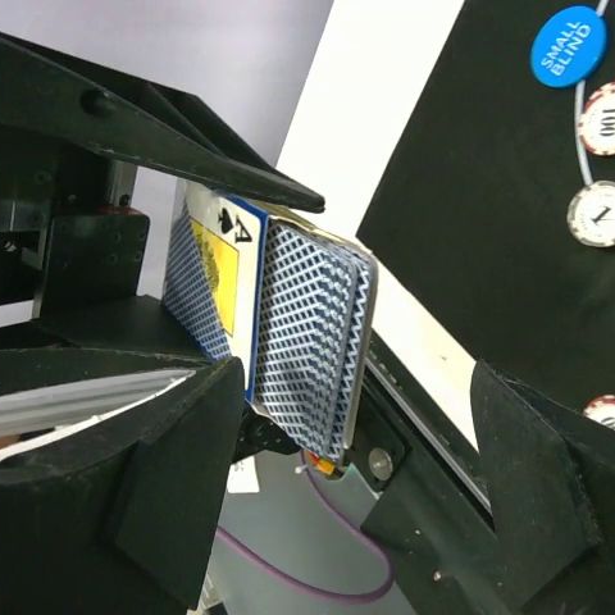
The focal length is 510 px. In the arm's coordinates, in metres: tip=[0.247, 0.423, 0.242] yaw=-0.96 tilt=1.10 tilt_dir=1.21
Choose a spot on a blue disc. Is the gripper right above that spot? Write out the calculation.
Blue disc: at (570, 44)
Where the gripper would land: (357, 369)
Gap right in the picture ≈ -0.046 m (measured parallel to the ground, though from here the point appears right of the landing spot)
Gap up in the picture ≈ 0.185 m
Picture right, in the arm's axes = (cos(yaw), sin(yaw)) = (cos(-0.96), sin(-0.96)) = (0.574, -0.819)
Picture up, in the arm's axes = (-sin(yaw), cos(yaw)) = (0.819, 0.574)
Move = gap right · picture right + gap up · picture up = -0.046 · (0.574, -0.819) + 0.185 · (0.819, 0.574) = (0.125, 0.144) m
Target = tip + move = (0.247, 0.423) + (0.125, 0.144) = (0.372, 0.567) m
Distance to move = √(0.125² + 0.144²) = 0.191 m
Lined up (within 0.02 m)? 0.191 ≥ 0.02, so no
